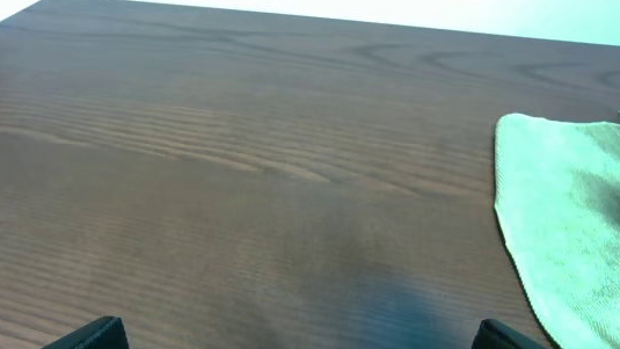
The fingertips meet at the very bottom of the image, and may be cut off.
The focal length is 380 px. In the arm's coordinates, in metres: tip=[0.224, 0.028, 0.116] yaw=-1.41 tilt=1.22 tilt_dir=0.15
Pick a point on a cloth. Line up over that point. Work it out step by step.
Cloth: at (580, 171)
Going straight down, the gripper lands: below the picture
Error right in the picture ≈ 0.255 m
Error up in the picture ≈ 0.209 m
Picture right, in the arm's axes = (cos(yaw), sin(yaw)) = (cos(-1.41), sin(-1.41)) = (0.160, -0.987)
Picture up, in the arm's axes = (-sin(yaw), cos(yaw)) = (0.987, 0.160)
Move = error right * picture right + error up * picture up = 0.255 * (0.160, -0.987) + 0.209 * (0.987, 0.160) = (0.247, -0.218) m
Goal = tip + move = (0.224, 0.028) + (0.247, -0.218) = (0.471, -0.190) m
Distance to move = sqrt(0.247^2 + (-0.218)^2) = 0.329 m
Lined up before the move (within 0.02 m)? 0.329 >= 0.02, so no
